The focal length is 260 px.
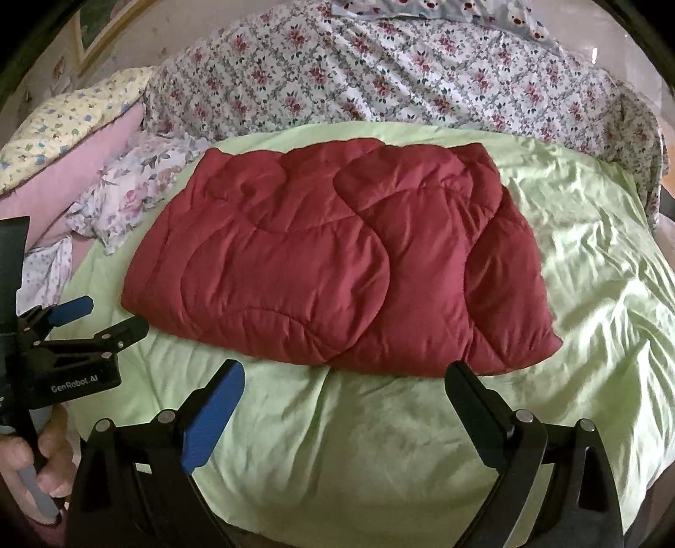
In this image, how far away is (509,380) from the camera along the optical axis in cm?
18.4

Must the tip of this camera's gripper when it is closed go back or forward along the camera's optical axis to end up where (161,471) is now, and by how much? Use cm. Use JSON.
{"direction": "back", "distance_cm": 8.7}

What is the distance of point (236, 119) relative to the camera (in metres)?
0.552

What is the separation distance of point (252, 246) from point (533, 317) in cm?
24.4

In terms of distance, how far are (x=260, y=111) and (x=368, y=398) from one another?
677mm

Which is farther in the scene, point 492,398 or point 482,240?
point 482,240

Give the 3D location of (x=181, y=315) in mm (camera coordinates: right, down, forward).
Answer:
(-162, 27, 224)

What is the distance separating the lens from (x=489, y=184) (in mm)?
241

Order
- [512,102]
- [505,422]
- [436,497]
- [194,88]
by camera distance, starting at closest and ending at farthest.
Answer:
[505,422] → [436,497] → [512,102] → [194,88]

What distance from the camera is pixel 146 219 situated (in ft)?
1.606

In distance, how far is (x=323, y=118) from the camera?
53.7 centimetres

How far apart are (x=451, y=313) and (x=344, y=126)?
52.7cm

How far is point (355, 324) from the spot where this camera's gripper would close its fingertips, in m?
0.059

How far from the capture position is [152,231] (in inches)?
11.41

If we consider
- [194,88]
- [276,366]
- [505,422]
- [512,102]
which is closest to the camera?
[505,422]

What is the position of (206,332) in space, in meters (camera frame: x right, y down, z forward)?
(-0.132, 0.043, 0.225)

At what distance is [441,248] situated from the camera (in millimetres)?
196

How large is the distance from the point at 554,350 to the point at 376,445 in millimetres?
163

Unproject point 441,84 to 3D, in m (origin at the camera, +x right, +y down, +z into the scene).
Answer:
(0.222, -0.457, 0.417)

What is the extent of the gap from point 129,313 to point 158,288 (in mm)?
174

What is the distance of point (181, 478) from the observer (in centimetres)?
4.3

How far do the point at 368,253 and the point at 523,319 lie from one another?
13.2 cm

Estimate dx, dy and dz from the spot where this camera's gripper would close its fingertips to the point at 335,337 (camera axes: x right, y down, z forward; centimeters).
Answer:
(-0.6, 0.0, 6.1)

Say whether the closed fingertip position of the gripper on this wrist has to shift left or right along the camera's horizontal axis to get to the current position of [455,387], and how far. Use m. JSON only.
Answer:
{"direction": "right", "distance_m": 0.047}

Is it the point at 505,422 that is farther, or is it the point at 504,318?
the point at 504,318

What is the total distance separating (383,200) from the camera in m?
0.231

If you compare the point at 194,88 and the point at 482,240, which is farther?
the point at 194,88
